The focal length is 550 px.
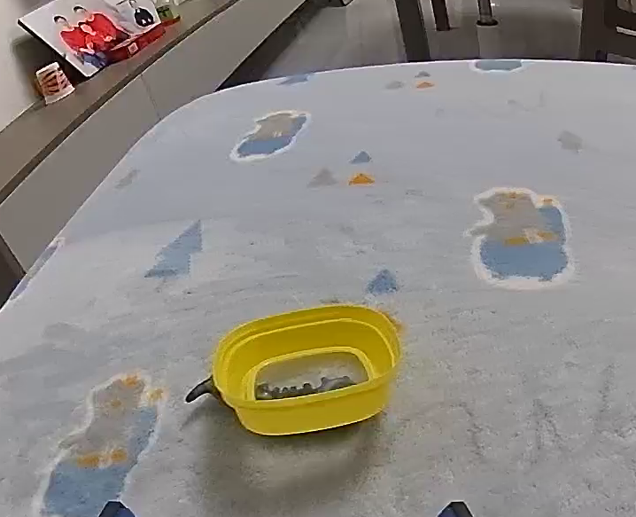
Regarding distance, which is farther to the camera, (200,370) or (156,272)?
(156,272)

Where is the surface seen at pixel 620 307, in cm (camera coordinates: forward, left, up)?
(22.6, -14.1, -1.5)

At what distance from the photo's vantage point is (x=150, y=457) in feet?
0.709

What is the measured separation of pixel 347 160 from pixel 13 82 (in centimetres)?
109.4

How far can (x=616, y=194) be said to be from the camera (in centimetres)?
29.4

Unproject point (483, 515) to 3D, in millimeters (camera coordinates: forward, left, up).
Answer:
(166, -59, -85)

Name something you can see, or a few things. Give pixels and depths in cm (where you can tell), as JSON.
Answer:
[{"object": "blue patterned tablecloth", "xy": [593, 404], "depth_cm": 19.0}, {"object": "yellow plastic bowl", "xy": [307, 369], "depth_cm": 23.3}, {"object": "small dark scrap", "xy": [205, 391]}]

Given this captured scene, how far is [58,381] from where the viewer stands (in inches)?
10.58

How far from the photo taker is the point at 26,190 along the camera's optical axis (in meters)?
0.775

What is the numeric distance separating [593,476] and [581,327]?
7.5cm

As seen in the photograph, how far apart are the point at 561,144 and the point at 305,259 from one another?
0.657 ft

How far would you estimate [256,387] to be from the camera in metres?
0.224

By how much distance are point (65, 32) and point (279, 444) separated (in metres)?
1.301

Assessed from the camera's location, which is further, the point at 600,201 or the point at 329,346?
the point at 600,201

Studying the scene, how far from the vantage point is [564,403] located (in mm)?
194

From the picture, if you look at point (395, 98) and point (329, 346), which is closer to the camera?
point (329, 346)

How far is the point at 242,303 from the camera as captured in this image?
0.282 metres

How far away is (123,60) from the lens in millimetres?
1217
